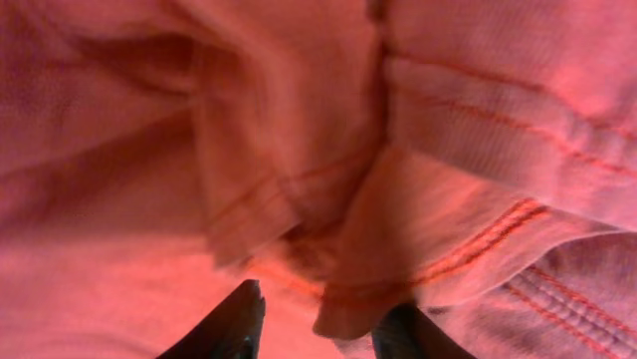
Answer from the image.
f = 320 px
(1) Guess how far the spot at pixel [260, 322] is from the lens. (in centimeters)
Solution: Its depth is about 9.8 centimetres.
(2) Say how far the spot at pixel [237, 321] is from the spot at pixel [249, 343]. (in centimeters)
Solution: Roughly 1.8 centimetres in a straight line.
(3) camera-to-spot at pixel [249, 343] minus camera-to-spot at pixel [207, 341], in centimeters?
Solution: 2.3 centimetres farther.
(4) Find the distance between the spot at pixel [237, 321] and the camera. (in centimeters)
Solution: I'd estimate 6.9 centimetres.
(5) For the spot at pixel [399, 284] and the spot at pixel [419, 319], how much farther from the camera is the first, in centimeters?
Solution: The spot at pixel [399, 284] is 2.2 centimetres farther back.
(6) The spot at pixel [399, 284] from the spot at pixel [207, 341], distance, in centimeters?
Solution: About 5.3 centimetres apart.
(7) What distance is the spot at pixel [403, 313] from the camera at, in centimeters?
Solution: It's 7.1 centimetres away.
